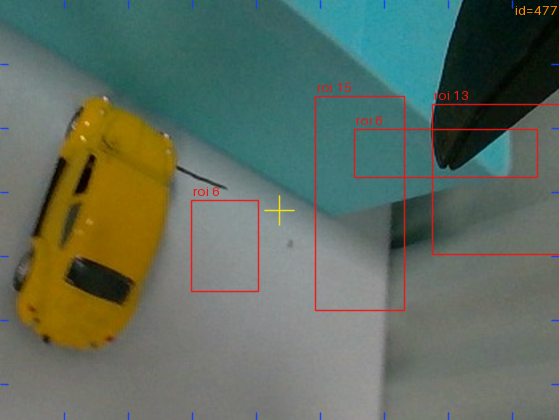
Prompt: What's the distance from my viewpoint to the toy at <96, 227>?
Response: 0.237 metres

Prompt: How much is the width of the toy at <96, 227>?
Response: 0.049 metres

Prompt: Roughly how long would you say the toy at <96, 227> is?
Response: 0.103 metres

